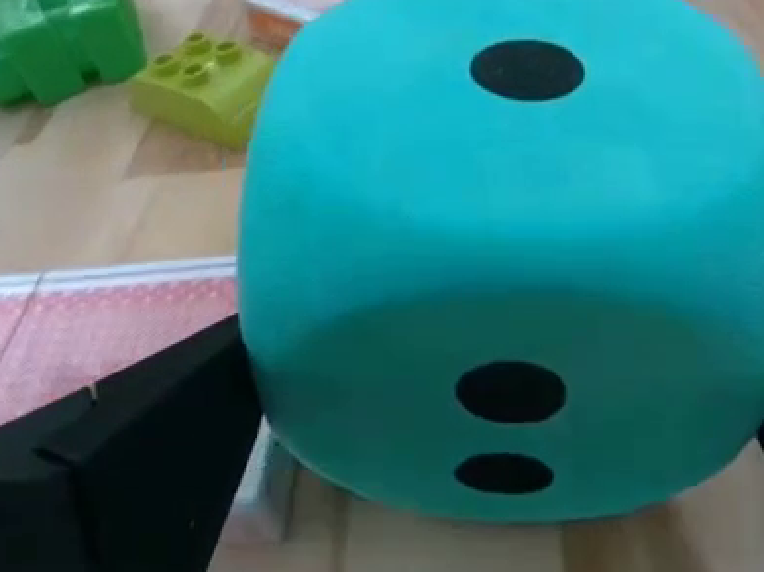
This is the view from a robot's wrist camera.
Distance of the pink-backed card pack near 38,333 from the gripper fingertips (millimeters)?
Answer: 115 millimeters
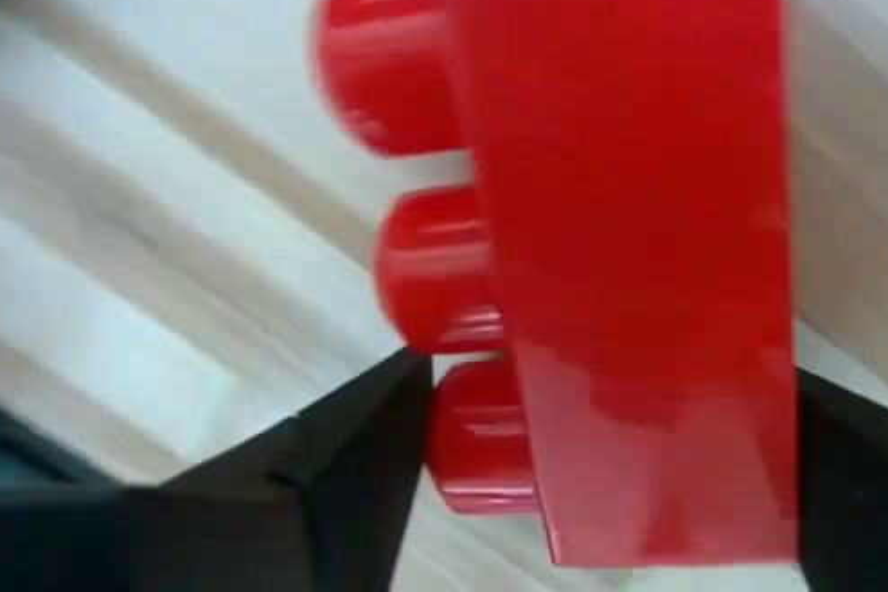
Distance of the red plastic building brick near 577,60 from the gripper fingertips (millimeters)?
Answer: 63 millimeters
